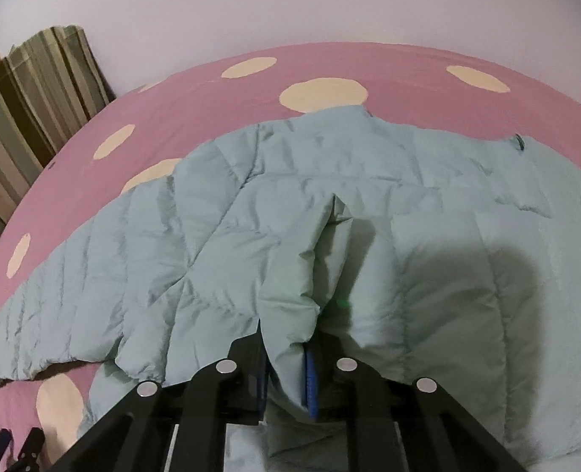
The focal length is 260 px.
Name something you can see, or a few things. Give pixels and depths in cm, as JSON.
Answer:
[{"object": "pale blue puffer jacket", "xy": [366, 239], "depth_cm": 12.0}, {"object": "pink blanket", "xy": [205, 95], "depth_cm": 33.8}]

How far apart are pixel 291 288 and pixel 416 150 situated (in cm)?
12.7

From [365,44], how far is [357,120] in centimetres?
33.3

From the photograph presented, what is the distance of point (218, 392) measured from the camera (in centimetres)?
6.3

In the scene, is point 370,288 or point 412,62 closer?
point 370,288

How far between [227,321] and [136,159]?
258mm

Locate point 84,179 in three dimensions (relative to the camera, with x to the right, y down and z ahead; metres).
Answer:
(-0.306, -0.090, 0.296)

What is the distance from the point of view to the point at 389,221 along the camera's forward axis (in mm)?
126

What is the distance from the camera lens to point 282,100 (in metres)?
0.260

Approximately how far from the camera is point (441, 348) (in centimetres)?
8.8

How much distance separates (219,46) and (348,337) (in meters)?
0.673

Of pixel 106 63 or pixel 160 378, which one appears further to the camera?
pixel 106 63

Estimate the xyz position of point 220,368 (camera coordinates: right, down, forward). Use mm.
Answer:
(-22, 42, 73)

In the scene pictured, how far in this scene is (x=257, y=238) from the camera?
0.135 meters

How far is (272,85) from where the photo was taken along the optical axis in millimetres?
296

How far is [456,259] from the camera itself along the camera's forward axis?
10.6 centimetres

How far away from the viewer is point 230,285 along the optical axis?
0.398ft

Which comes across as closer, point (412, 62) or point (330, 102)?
point (330, 102)
